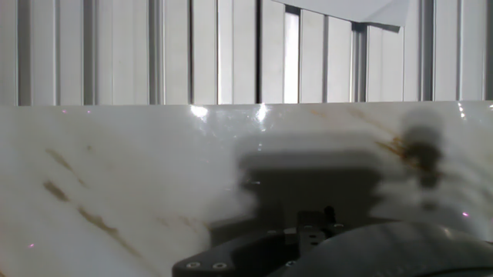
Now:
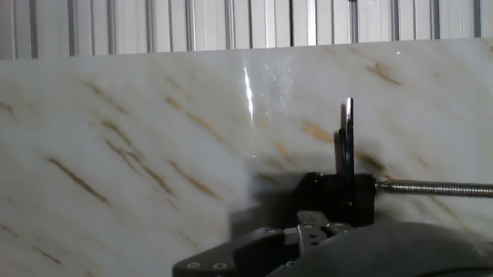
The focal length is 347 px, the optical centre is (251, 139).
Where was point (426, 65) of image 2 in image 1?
[469, 138]
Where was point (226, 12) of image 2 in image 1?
[149, 44]
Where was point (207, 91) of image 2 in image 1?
[116, 170]
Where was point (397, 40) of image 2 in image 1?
[424, 96]
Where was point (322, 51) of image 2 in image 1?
[304, 111]
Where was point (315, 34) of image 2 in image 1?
[294, 82]
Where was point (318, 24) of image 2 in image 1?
[299, 67]
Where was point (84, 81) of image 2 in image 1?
out of view
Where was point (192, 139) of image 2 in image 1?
[91, 250]
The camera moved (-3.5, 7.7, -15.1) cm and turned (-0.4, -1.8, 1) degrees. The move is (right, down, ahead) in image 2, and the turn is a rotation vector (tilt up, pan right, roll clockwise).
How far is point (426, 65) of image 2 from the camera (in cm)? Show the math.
Same point in image 1: (469, 138)
Lens distortion: small
Without the rotation = (469, 138) rotated by (0.4, 1.8, -1) degrees = (484, 132)
Shift in y = 132 - 65 = 67 px
Pixels from centre = 132 - 139 = -7 px
Depth = (focal length × move down - pixels from centre × move ahead) / shift = (347 × 7.7 - (-7) × (-15.1)) / 67 = (2671.9 - 105.7) / 67 = 2566.2 / 67 = 38.3 cm
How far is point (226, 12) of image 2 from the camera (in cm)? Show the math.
Same point in image 1: (149, 44)
Lens distortion: small
Without the rotation = (149, 44) rotated by (0.4, 1.8, -1) degrees = (159, 44)
Shift in x = 159 - 226 = -67 px
Pixels from centre = 159 - 251 = -92 px
Depth = (focal length × move right - pixels from centre × move ahead) / shift = (347 × (-3.5) - (-92) × (-15.1)) / (-67) = (-1214.5 - 1389.2) / (-67) = -2603.7 / (-67) = 38.9 cm
